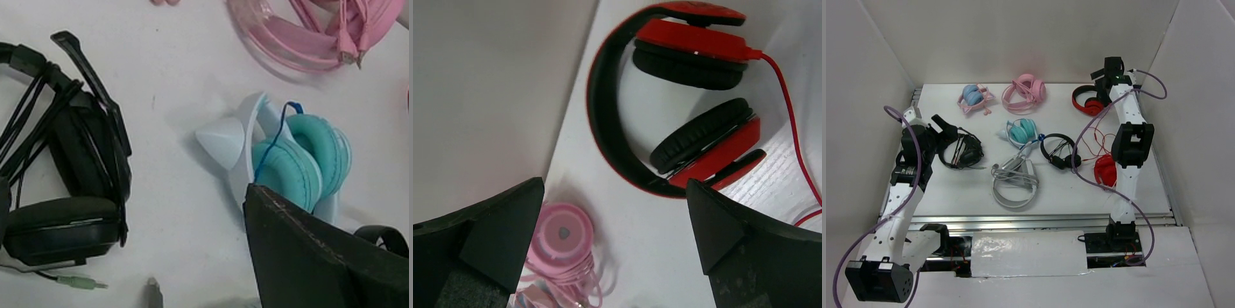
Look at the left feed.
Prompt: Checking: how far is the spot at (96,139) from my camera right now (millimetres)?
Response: 326 millimetres

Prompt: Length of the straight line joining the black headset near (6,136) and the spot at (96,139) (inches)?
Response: 2.8 inches

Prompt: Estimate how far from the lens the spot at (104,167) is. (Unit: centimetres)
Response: 32.5 centimetres

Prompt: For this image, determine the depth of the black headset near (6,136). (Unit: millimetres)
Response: 330 millimetres

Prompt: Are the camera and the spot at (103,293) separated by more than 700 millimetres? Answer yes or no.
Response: no

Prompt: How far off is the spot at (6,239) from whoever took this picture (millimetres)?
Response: 290 millimetres

